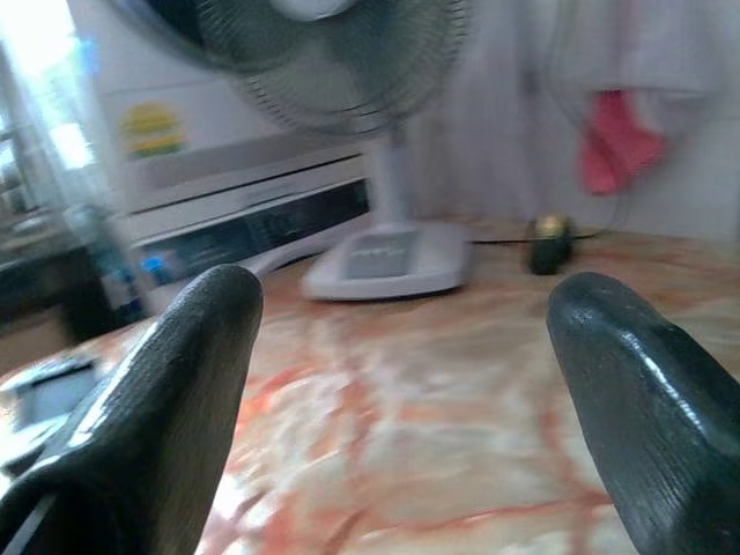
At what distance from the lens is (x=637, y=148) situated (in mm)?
755

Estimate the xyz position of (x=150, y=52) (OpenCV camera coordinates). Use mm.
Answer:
(-373, -368, 777)

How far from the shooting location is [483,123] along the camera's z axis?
91.1cm

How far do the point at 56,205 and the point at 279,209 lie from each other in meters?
0.427

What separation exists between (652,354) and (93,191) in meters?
1.039

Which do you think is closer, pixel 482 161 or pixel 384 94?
pixel 384 94

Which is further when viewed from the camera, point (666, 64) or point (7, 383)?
point (666, 64)

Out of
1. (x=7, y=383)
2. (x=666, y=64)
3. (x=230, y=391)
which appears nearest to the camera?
(x=230, y=391)

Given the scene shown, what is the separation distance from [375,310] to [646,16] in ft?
1.932

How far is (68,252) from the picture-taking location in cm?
85.8

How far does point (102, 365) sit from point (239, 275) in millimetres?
618

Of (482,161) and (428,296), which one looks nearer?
(428,296)

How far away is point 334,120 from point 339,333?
28.2cm

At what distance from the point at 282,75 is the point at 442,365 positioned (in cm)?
44.4

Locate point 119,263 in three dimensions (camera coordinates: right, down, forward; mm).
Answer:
(-489, -22, 896)

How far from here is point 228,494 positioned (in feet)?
1.193

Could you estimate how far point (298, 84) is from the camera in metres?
0.643

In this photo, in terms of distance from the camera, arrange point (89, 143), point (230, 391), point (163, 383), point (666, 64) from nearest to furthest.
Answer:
point (163, 383)
point (230, 391)
point (666, 64)
point (89, 143)

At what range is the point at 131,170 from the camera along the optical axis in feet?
2.649

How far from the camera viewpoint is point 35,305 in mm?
838

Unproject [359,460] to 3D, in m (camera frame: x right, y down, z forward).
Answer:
(-0.013, 0.149, 0.376)

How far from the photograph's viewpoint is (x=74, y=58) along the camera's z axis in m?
0.727

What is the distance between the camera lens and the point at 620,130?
0.766m
